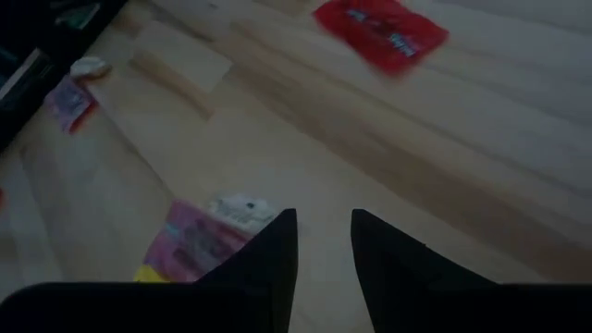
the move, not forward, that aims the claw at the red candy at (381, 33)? 5.6cm right, then 7.3cm up
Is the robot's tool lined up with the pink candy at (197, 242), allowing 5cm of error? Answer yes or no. no
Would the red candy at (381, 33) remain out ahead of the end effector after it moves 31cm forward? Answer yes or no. no
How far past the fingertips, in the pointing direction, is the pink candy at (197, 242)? about 10.7cm
